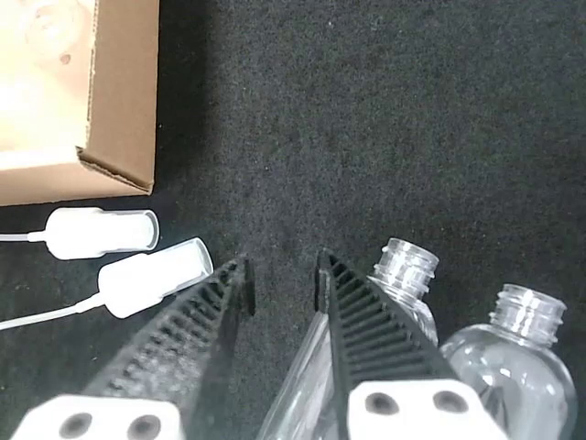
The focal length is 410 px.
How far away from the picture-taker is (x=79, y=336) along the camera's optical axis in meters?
0.192

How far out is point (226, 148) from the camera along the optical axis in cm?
19.3

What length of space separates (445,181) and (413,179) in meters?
0.012

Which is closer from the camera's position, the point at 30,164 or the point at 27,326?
the point at 30,164

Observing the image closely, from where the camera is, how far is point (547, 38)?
17.0 cm

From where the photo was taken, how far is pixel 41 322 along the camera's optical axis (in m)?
0.198

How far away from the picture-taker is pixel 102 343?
0.619 feet

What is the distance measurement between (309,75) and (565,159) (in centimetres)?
11.0

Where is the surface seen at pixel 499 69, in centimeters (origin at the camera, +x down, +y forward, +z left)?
(-6.1, 17.2, -8.8)

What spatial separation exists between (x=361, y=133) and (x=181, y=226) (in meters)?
0.091

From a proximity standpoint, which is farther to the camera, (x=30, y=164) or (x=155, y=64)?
(x=155, y=64)

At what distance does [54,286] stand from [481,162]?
200 mm

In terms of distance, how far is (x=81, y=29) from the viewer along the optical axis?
0.717ft

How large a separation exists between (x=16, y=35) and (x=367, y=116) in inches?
7.73

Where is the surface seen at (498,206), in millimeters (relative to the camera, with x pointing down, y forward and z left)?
(-4, 163, -83)

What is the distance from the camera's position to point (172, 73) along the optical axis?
0.206 m

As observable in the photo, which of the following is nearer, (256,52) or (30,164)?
(30,164)

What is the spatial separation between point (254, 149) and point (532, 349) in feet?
0.429

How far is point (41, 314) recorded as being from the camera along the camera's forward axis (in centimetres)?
19.8

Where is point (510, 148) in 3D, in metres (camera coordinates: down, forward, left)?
(-0.027, 0.166, -0.089)

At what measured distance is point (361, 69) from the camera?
0.609 ft
